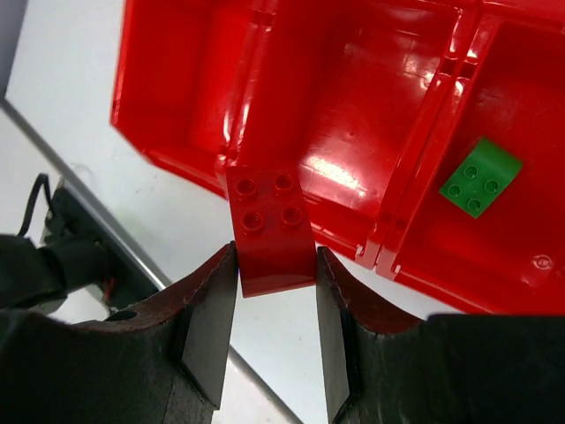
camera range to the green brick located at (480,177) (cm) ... 22.9
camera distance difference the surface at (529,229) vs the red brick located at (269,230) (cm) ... 9.1
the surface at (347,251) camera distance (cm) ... 25.5
